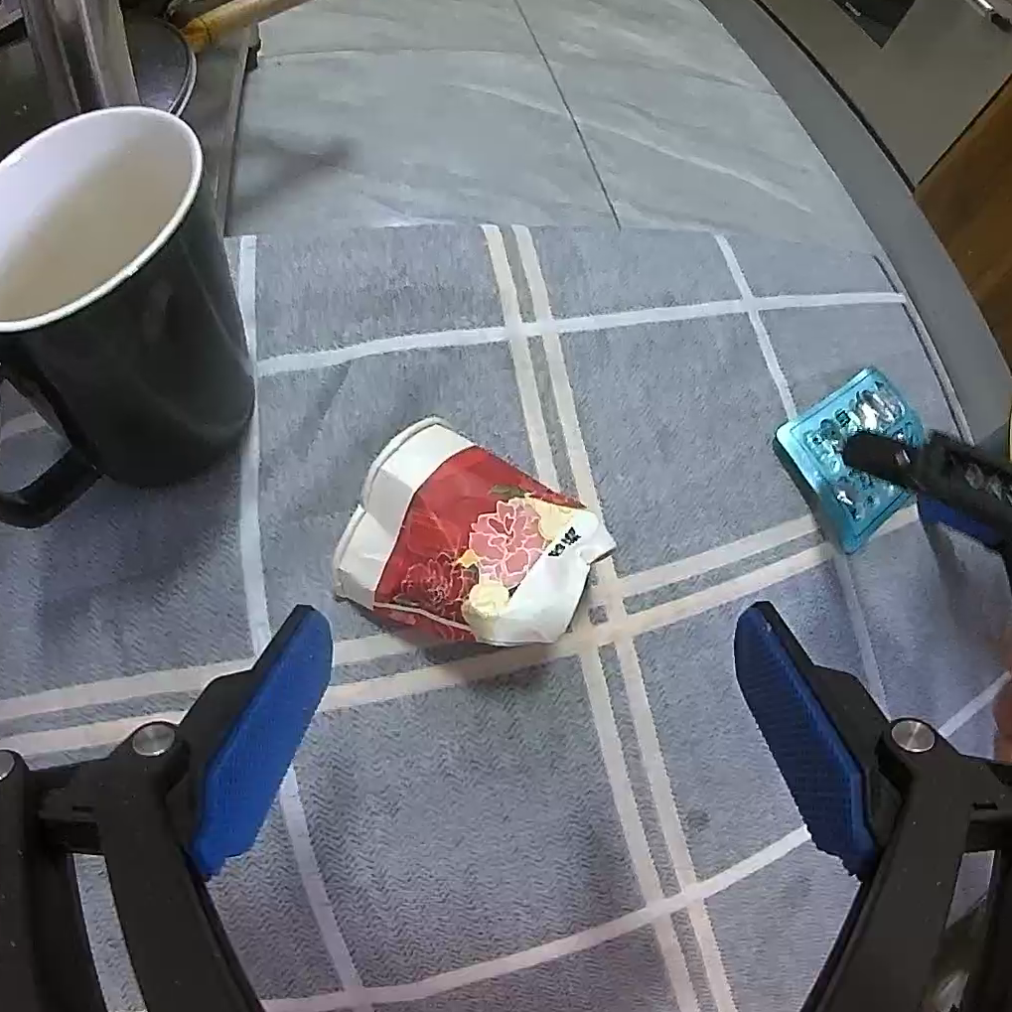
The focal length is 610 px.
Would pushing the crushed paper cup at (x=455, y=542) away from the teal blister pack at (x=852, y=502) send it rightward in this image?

no

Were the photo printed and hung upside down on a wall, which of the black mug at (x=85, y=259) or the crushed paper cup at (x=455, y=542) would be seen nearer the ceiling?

the crushed paper cup

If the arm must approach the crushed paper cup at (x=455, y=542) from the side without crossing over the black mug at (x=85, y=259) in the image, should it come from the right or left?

right

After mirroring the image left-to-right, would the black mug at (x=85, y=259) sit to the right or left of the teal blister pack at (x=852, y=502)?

right

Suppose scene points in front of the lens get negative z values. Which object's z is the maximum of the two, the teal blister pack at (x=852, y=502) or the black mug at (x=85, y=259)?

the black mug

